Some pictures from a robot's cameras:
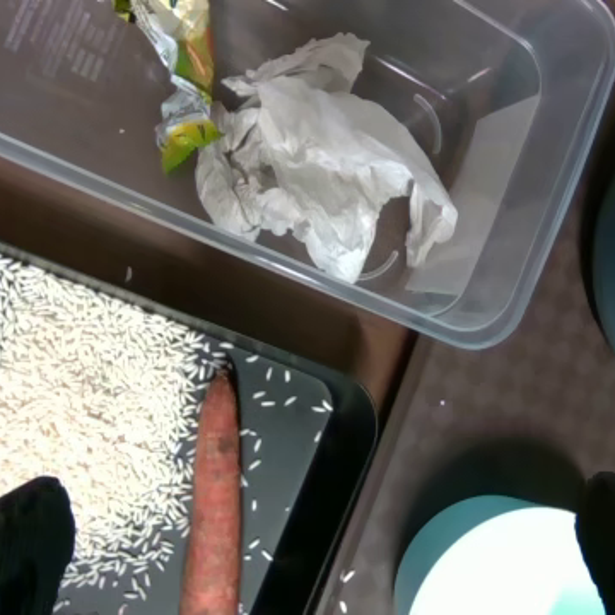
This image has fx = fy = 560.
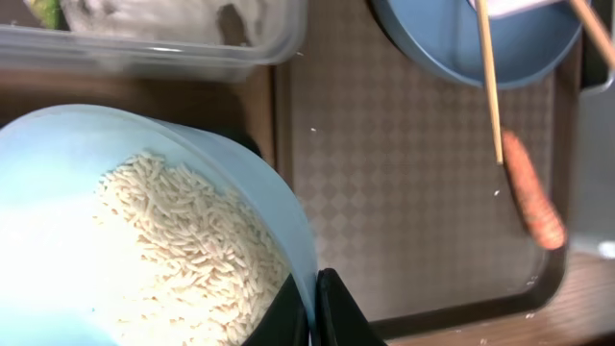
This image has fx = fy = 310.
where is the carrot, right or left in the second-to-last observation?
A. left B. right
A
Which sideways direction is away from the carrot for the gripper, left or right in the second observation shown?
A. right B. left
B
